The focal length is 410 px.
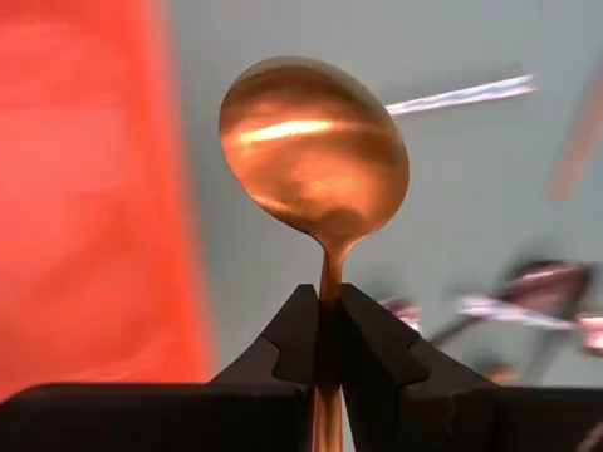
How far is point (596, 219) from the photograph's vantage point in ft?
1.121

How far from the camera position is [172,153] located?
0.737 ft

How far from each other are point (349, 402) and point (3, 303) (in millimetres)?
205

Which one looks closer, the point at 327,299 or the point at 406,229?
the point at 327,299

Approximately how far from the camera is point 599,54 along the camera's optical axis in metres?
0.315

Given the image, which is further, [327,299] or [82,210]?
[82,210]

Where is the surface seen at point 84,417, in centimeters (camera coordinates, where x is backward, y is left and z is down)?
(-3.5, 1.9, 1.7)

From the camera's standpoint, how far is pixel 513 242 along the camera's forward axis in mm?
317

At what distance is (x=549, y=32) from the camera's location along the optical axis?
297 mm

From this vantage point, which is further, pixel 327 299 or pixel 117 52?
pixel 117 52

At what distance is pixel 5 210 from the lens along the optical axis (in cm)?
19.8

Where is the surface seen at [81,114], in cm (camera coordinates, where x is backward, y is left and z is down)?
(-20.5, 11.4, -5.8)

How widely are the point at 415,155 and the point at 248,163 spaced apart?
0.202 metres

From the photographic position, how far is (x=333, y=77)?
100 mm

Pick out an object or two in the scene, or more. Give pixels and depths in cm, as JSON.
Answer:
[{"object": "copper spoon", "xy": [312, 142], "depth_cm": 9.8}]

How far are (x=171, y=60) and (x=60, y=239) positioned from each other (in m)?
0.112

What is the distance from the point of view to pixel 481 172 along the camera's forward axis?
0.974 feet

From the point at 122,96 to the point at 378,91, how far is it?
6.03 inches
